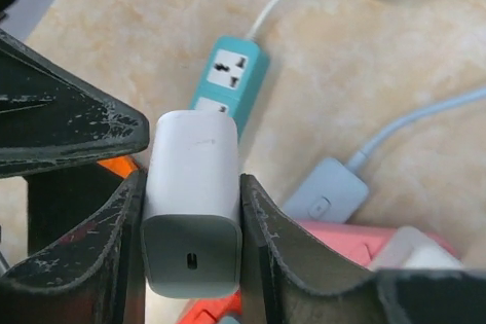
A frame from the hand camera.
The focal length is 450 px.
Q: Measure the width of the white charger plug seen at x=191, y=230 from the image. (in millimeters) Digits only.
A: 25
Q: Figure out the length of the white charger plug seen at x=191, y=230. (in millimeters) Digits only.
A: 55
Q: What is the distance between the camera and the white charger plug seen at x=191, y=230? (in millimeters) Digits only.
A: 113
